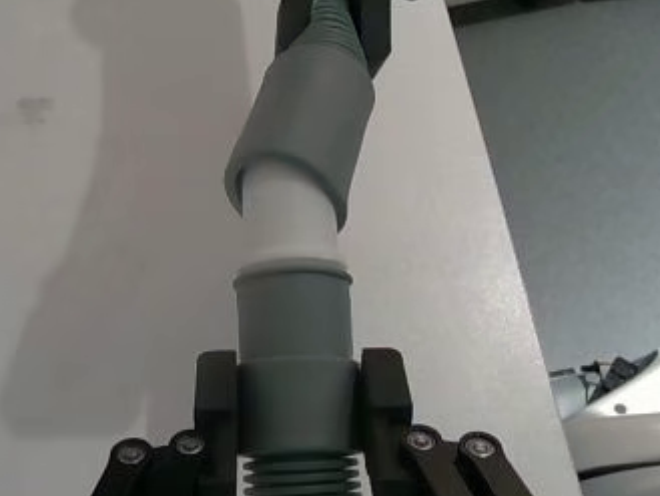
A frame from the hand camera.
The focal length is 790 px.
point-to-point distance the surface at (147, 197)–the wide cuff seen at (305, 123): 5.1 inches
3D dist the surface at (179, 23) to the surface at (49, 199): 4.0 inches
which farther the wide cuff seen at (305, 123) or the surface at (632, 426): The surface at (632, 426)
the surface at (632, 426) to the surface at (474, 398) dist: 18.1 inches
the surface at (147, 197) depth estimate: 11.7 inches
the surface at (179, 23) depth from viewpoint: 13.5 inches
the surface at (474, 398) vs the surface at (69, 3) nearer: The surface at (474, 398)
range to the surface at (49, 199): 11.6 inches
